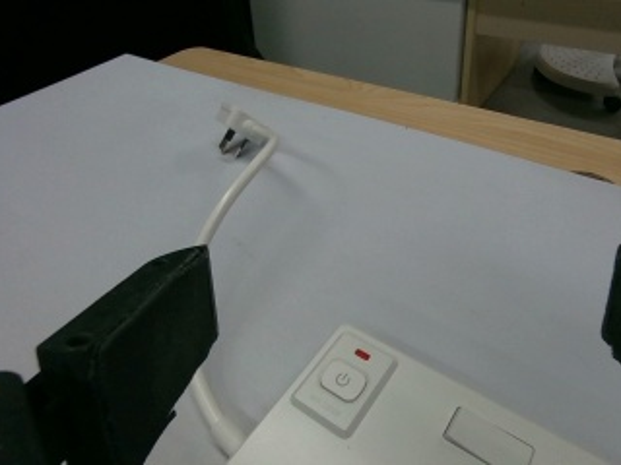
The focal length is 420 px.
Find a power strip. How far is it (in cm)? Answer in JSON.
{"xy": [371, 409], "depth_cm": 16.1}
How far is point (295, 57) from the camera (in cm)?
170.5
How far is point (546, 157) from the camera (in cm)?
34.8
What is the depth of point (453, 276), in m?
0.238
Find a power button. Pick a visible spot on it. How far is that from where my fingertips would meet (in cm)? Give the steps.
Where the fingertips would meet: at (404, 264), depth: about 11.2 cm
Power button: at (342, 378), depth: about 16.9 cm
Forward = object depth - fingertip depth = 16.9 - 11.2 = 5.7 cm
Right of the fingertips: about -2.0 cm
Down from the fingertips: about 5.0 cm
Straight-line distance = sqrt(forward^2 + right^2 + down^2) = sqrt(5.7^2 + (-2.0)^2 + 5.0^2) = 7.8 cm
